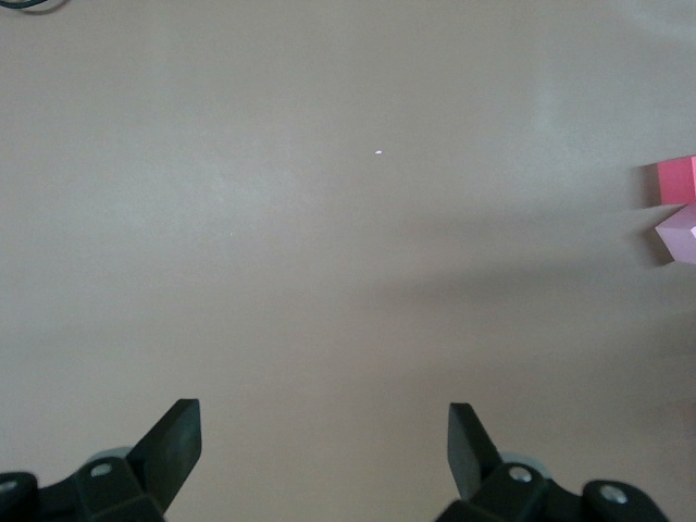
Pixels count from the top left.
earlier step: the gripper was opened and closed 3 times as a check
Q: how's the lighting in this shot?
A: soft and a bit dim
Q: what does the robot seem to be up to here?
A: probably picking up or moving blocks
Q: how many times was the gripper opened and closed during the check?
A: it was opened and closed 3 times.
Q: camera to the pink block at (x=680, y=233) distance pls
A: That's 556mm.
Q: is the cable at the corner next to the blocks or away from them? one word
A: away
